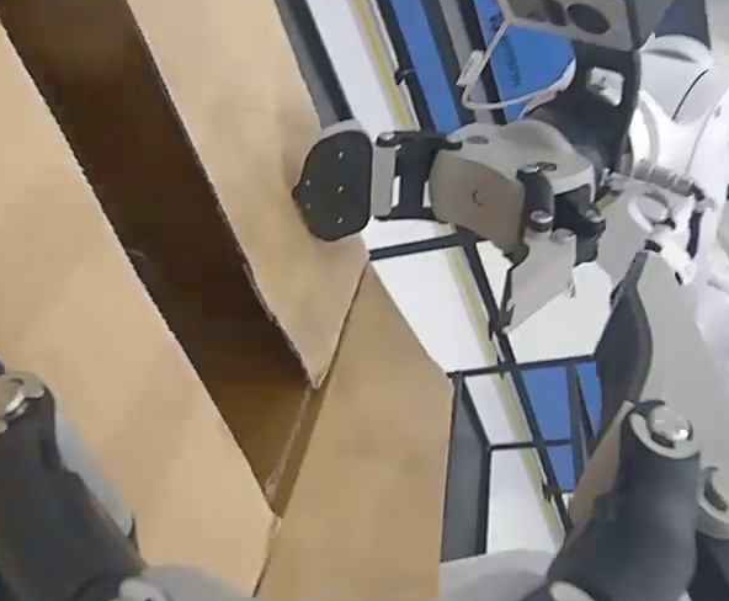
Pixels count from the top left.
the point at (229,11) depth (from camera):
24 cm
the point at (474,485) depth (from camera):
171 cm
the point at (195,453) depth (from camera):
18 cm
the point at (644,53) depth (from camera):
36 cm
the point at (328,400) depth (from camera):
28 cm
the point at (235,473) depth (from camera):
21 cm
